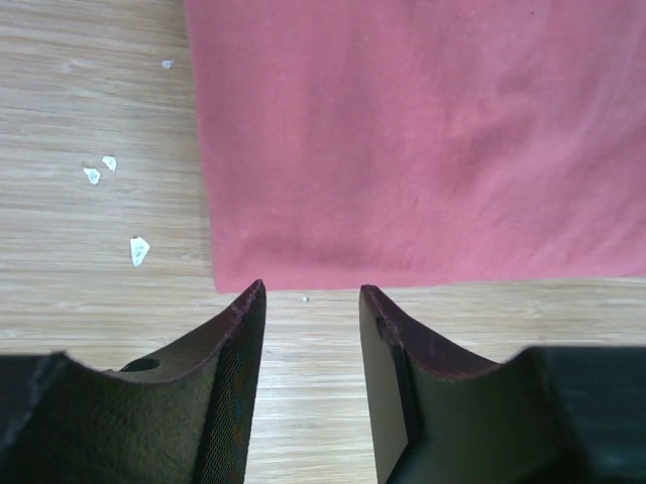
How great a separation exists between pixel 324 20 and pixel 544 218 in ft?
0.483

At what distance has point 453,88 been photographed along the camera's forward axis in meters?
0.175

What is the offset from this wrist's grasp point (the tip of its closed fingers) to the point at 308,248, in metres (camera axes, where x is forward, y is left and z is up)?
(0.056, 0.005, 0.016)

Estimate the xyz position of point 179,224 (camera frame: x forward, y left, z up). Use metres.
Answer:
(0.197, 0.072, 0.010)

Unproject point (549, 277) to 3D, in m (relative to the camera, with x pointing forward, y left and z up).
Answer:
(0.229, -0.131, -0.020)

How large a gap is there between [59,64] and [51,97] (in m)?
0.014

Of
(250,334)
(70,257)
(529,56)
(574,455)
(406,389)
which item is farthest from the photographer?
(70,257)

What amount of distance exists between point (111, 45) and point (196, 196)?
0.071 m

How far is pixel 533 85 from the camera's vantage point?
0.584 feet

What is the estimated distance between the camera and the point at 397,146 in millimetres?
186

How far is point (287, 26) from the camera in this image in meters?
0.161

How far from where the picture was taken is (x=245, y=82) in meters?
0.169

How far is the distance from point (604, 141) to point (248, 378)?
0.676ft

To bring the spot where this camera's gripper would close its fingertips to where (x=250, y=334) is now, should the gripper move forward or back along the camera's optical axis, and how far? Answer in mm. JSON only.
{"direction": "back", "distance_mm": 40}

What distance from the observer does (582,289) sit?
25.5cm

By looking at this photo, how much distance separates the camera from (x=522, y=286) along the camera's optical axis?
24.6 cm

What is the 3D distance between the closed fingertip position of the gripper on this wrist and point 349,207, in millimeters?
61

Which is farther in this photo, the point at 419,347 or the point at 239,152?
the point at 239,152

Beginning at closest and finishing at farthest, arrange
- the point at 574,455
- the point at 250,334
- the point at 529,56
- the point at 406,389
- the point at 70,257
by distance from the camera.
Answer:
the point at 574,455, the point at 406,389, the point at 250,334, the point at 529,56, the point at 70,257

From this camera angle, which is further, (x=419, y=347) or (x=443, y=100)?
(x=443, y=100)

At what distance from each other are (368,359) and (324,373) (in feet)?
0.477

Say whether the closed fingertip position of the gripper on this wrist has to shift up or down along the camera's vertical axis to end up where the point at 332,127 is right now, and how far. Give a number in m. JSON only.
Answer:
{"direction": "up", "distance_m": 0.071}

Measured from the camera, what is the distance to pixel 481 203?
0.200 m

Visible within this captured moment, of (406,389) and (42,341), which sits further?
(42,341)

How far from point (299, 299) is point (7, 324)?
154 millimetres

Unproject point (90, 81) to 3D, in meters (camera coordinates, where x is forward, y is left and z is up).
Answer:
(0.165, 0.098, 0.069)

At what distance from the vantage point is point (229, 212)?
0.195 metres
